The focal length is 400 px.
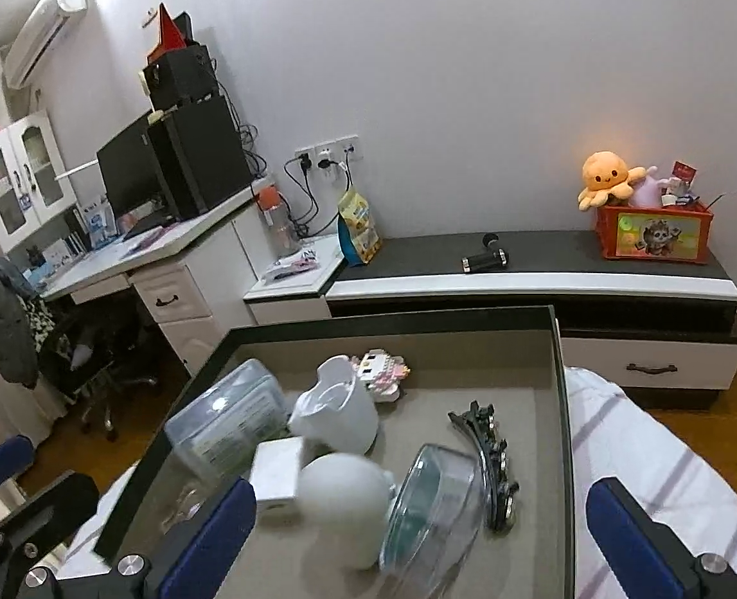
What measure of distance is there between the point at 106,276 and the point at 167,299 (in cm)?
32.5

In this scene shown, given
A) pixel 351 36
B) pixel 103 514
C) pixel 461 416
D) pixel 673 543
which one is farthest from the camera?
pixel 351 36

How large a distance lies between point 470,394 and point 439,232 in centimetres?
111.4

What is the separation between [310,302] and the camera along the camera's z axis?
1185 mm

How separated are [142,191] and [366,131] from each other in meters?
0.976

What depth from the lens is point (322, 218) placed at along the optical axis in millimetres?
1446

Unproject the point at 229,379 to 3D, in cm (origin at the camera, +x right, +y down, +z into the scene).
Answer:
(-10.3, 5.5, 27.4)

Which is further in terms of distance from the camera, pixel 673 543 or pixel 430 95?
pixel 430 95

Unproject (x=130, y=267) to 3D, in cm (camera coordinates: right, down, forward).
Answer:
(-77.7, -13.7, 113.0)

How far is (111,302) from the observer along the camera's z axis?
1.750 metres

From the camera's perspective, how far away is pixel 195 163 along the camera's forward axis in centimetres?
115.1

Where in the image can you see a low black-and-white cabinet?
(555, 282)

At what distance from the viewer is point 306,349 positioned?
33.5 centimetres

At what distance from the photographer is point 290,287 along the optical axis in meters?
1.213

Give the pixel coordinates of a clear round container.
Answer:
[435,517]

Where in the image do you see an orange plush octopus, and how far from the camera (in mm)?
[607, 175], 874 mm

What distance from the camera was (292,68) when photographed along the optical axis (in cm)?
117.9

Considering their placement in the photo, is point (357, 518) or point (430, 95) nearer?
point (357, 518)

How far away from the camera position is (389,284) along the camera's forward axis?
1.117 m

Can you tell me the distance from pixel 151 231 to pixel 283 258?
56.2cm
